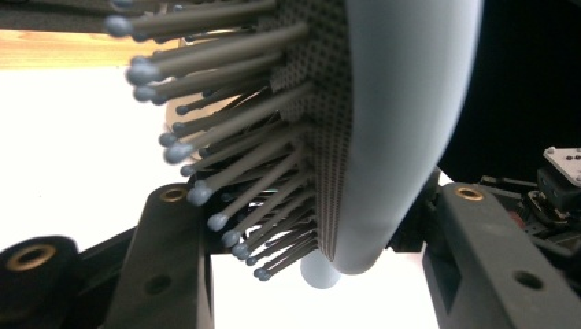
The depth at the point at (137, 195) is 259 mm.
Between the point at (169, 209) and the point at (92, 54), the lens is nearest to the point at (169, 209).
In this image, the depth of the point at (60, 65) is roughly 341 mm.
The depth of the point at (170, 239) is 63 mm.
Measured point to point, the point at (511, 229) and the point at (169, 209) are 80 mm apart.
The point at (511, 229) has a depth from the camera of 66 mm.
